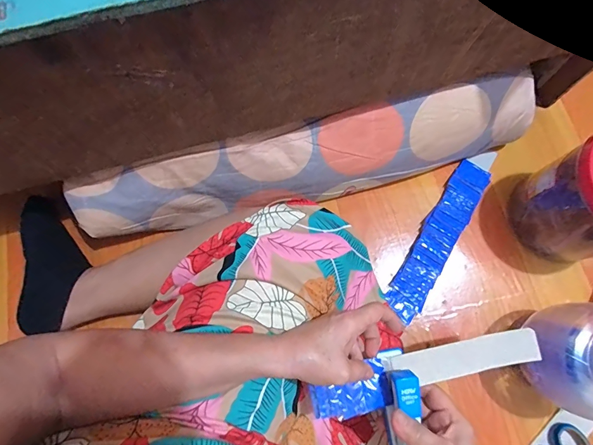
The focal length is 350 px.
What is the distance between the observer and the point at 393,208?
54.6 cm

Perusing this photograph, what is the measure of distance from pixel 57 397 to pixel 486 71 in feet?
1.810

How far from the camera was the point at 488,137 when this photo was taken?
496 mm

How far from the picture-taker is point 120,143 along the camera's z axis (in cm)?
37.0

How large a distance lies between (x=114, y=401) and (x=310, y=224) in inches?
10.28

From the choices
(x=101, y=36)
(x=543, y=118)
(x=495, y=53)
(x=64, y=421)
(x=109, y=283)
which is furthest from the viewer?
(x=543, y=118)

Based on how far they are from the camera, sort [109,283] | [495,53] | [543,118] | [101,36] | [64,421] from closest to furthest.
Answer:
1. [101,36]
2. [64,421]
3. [495,53]
4. [109,283]
5. [543,118]

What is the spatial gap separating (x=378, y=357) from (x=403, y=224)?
22.3 centimetres

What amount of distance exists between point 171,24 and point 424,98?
0.318 metres

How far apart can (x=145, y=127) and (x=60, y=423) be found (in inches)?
10.83

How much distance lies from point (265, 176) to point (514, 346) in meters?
0.352

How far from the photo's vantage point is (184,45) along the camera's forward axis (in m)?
0.273

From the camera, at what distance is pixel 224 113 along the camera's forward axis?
36.9 centimetres

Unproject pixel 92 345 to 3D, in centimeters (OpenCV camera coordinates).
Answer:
(-17.3, 10.4, 29.9)

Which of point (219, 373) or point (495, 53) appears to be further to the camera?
point (495, 53)

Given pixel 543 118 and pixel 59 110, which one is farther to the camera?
pixel 543 118

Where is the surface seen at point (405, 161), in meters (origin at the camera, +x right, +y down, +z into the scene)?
(0.153, -0.085, 0.493)

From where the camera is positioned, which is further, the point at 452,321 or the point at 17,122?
the point at 452,321

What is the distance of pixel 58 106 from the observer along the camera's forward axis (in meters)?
0.300

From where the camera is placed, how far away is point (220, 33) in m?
0.272

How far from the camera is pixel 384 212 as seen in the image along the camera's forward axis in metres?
0.546

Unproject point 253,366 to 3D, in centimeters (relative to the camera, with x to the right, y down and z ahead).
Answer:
(-4.0, 13.1, 32.3)

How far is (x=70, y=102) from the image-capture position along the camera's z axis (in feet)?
0.978
